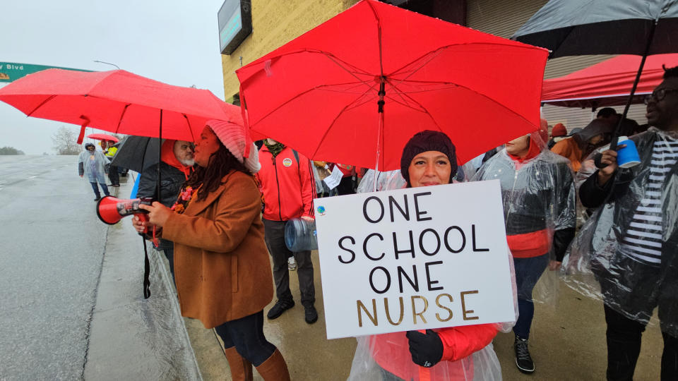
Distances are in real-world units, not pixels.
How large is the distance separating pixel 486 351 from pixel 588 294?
90 cm

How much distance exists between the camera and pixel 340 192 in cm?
591

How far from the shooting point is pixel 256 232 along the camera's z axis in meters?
1.75

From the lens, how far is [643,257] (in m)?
1.40

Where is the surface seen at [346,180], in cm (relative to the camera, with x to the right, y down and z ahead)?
(15, -19, 596)

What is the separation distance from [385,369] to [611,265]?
49.9 inches

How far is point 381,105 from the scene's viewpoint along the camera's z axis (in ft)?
4.56

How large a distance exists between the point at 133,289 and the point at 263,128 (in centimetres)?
331

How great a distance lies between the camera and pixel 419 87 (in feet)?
4.71

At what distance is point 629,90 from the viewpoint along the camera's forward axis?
2605 millimetres

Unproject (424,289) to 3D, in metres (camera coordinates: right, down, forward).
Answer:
(0.31, 0.36, 1.09)

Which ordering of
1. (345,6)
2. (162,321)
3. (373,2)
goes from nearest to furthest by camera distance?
(373,2), (162,321), (345,6)

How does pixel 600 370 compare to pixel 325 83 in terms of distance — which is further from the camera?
pixel 600 370

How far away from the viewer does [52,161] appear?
3173 centimetres

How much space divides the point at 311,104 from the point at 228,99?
2121cm

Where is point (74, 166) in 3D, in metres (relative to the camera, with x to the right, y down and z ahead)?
(-21.81, -2.01, 24.56)

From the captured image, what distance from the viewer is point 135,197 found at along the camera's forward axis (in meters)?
2.63

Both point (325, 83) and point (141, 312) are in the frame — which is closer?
point (325, 83)

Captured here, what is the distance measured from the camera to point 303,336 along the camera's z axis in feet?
8.71

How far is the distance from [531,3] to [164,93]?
6.03 meters

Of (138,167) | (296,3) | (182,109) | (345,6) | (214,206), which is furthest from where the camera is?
(296,3)

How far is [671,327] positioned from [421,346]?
126cm

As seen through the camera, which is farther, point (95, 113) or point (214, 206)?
point (95, 113)
